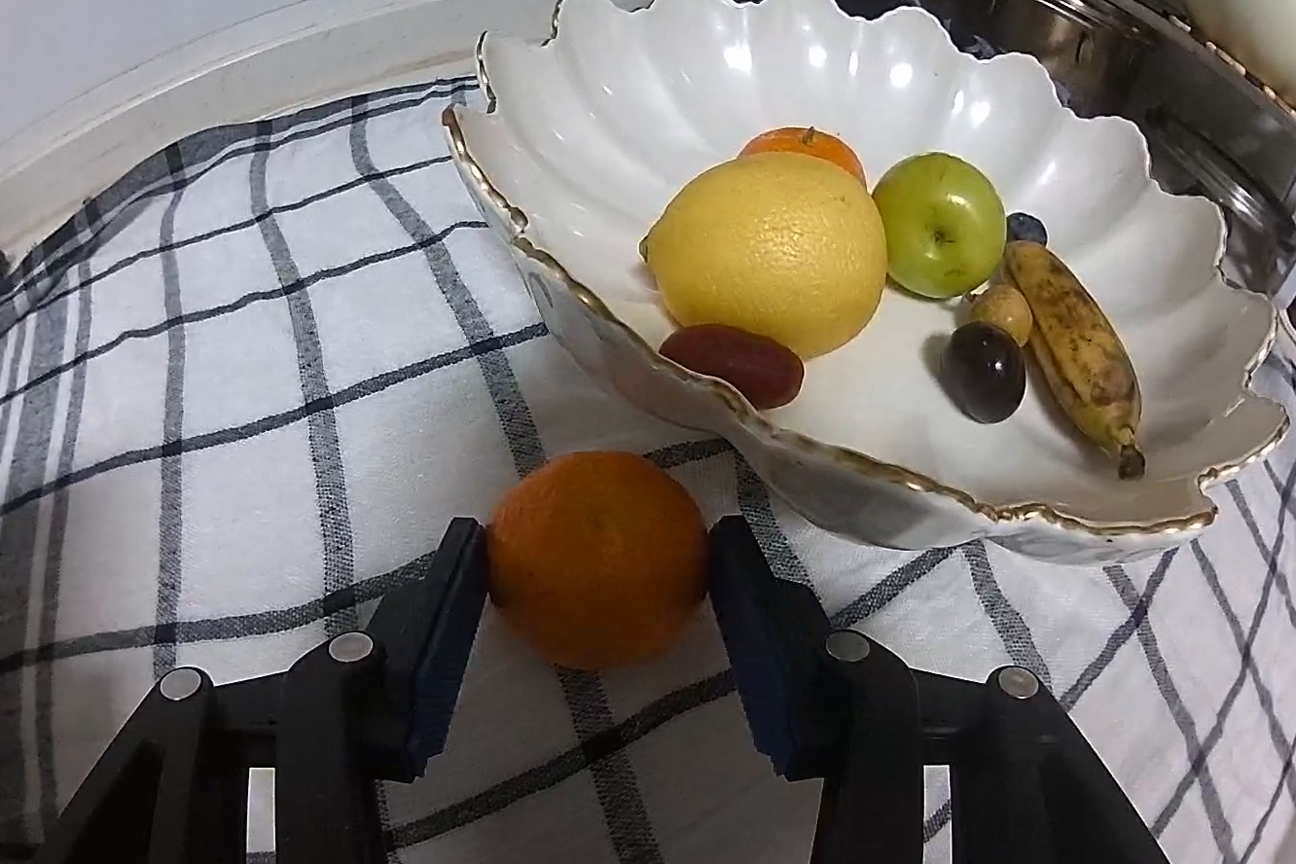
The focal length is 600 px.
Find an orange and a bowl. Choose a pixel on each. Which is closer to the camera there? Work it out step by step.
Orange: at (597, 558), depth: about 10.2 cm
Bowl: at (686, 56), depth: about 24.0 cm
Depths: 10.2 < 24.0
Answer: orange
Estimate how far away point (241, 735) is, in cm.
6.0
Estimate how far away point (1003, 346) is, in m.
0.14
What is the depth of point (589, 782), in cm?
10.6
